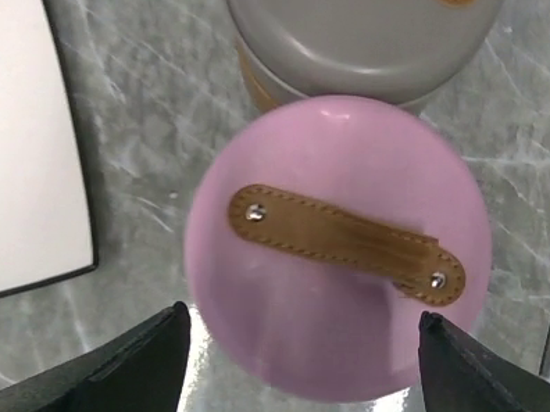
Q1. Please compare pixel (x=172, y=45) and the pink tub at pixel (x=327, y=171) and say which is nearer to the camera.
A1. pink tub at pixel (x=327, y=171)

